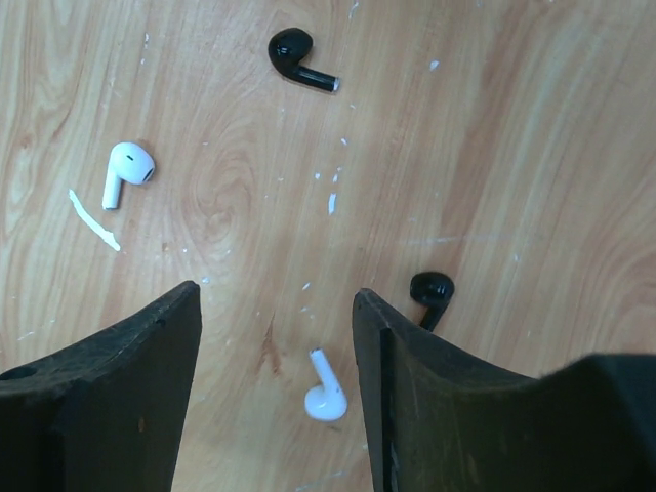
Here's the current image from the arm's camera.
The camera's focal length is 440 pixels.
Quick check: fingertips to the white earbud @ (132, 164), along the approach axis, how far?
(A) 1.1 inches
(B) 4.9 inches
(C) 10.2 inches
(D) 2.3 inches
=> (D) 2.3 inches
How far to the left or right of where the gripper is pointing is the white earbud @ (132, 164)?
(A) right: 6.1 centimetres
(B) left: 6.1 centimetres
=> (B) left: 6.1 centimetres
